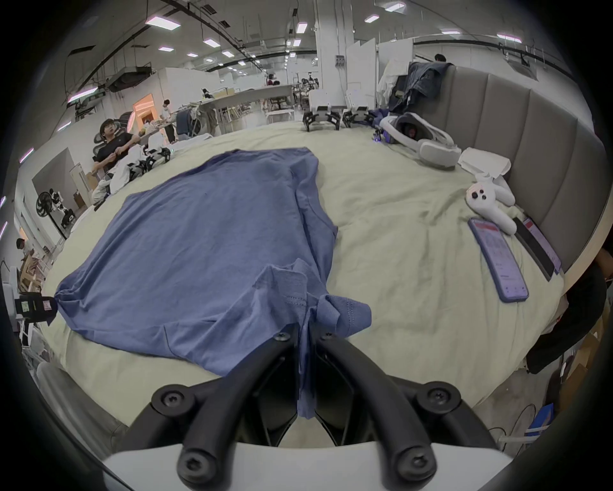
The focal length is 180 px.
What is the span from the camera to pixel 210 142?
73.4 centimetres

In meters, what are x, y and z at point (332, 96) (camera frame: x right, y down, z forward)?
(0.782, -4.519, 4.257)

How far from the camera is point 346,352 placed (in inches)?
2.75

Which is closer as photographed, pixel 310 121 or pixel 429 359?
pixel 429 359

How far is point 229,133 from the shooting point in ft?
2.687

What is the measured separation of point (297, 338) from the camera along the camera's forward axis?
86mm

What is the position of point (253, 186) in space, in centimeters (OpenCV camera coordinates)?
(-10.0, -11.0, 31.8)

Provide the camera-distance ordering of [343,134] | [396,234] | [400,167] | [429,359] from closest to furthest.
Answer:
[429,359]
[396,234]
[400,167]
[343,134]

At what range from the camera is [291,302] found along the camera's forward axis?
12.7 cm

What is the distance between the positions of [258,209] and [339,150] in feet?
1.041

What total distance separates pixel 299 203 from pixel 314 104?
2.052ft

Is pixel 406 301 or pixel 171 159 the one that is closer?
pixel 406 301

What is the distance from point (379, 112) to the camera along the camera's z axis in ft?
2.196

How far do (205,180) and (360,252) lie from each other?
392 millimetres

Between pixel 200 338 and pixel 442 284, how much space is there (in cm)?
25.6

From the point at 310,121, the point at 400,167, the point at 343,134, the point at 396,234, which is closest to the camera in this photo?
the point at 396,234

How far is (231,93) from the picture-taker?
1503 mm

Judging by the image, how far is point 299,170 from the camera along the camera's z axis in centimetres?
32.9

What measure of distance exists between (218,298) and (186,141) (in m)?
1.649

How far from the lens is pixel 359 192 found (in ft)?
0.971

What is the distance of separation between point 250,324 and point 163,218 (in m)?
0.320

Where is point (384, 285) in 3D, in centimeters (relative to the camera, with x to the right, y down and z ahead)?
(8.1, 4.2, 17.7)

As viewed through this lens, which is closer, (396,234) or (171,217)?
(396,234)
